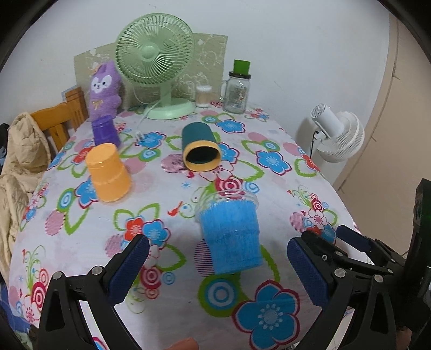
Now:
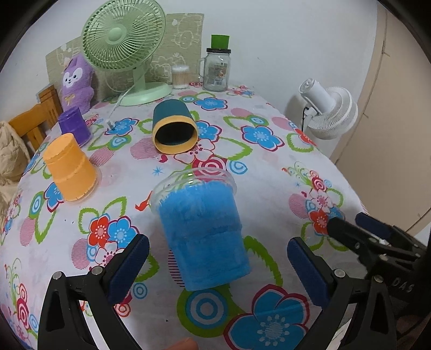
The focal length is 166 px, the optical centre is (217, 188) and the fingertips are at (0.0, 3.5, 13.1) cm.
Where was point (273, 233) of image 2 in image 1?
[276, 242]
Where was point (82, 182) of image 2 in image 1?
[119, 187]
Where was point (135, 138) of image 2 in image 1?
[165, 153]
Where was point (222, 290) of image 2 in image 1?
[234, 280]
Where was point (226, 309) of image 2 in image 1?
[235, 296]
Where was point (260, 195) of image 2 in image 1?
[267, 211]
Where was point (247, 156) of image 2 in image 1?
[260, 178]
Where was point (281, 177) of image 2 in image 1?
[286, 198]
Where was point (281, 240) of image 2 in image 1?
[281, 247]
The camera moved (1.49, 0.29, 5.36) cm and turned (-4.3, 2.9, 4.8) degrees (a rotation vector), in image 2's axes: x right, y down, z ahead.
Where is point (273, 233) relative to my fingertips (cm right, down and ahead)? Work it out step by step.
Same point in image 1: (276, 242)
Lens distortion: too large to triangulate
Depth by eye ~ 17.0 cm
Right of the camera ~ 6.2 cm
Down from the camera ~ 5.0 cm
From the fingertips = (right, down, depth) - fingertips = (6.2, 5.0, 17.0) - (0.0, 3.5, 13.1) = (6.2, 1.5, 3.9) cm
Would closing now pinch that exact spot? no
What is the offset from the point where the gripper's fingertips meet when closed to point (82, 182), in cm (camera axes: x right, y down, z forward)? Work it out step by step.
Same point in image 1: (119, 187)
Lens distortion: too large to triangulate
Depth by eye ~ 16.5 cm
Right of the camera ~ -17.6 cm
Down from the camera ~ -0.8 cm
From the fingertips = (right, down, depth) - fingertips = (-17.6, -0.8, 16.5) - (0.0, 3.5, 13.1) = (-17.6, -4.3, 3.4) cm
Would closing now pinch that exact spot? no
